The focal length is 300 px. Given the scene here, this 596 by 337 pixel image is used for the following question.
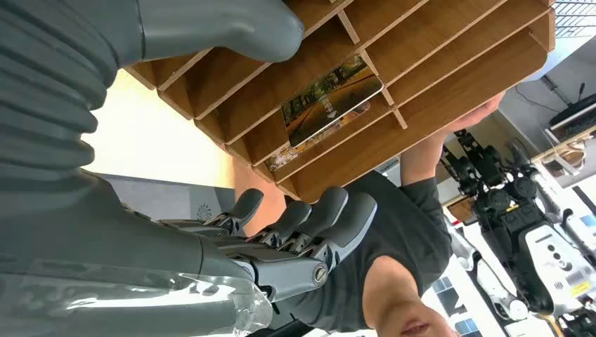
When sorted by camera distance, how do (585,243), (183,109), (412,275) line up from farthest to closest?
(585,243)
(412,275)
(183,109)

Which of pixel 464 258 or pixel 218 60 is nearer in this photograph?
pixel 218 60

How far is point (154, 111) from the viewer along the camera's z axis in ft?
0.999

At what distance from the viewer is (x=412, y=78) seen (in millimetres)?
191

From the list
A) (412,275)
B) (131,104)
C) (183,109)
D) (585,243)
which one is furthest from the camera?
(585,243)

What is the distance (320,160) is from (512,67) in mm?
140

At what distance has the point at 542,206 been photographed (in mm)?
1674

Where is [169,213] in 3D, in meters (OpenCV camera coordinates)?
(-0.511, 0.164, 1.212)

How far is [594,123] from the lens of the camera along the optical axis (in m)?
1.967

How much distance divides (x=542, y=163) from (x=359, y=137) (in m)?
2.538

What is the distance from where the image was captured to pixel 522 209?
1.614 metres

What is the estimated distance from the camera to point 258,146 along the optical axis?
20.6cm

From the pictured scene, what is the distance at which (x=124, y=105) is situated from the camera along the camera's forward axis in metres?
0.282

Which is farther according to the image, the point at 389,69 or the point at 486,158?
the point at 486,158

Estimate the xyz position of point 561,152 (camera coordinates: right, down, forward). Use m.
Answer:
(1.805, -0.139, 2.040)

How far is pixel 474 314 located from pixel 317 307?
3.631 metres

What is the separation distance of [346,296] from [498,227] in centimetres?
133.2

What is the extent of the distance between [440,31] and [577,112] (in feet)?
8.476

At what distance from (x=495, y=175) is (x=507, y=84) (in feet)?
6.077

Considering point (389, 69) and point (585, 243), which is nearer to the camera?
point (389, 69)

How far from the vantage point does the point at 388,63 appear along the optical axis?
17.6 cm

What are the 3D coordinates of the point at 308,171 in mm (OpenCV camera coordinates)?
(9, -1, 239)

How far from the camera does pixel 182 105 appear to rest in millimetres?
168
